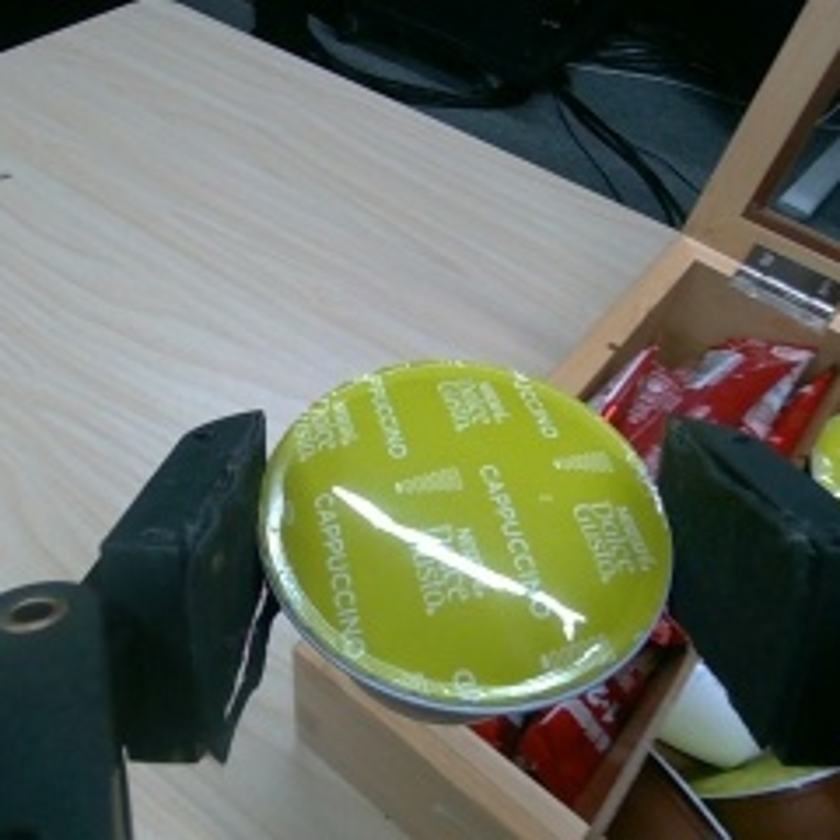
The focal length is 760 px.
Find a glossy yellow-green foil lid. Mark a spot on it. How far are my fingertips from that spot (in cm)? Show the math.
Where the fingertips would meet: at (457, 463), depth ≈ 11.2 cm
Glossy yellow-green foil lid: at (467, 544), depth ≈ 8.0 cm
Ahead = object depth - fingertip depth = 8.0 - 11.2 = -3.2 cm
Right of the fingertips ≈ -0.2 cm
Down from the fingertips ≈ 0.7 cm
Total distance = √(ahead² + right² + down²) = √((-3.2)² + (-0.2)² + 0.7²) = 3.3 cm
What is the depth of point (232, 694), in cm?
7.9
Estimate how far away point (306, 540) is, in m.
0.082
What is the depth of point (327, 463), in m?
0.088
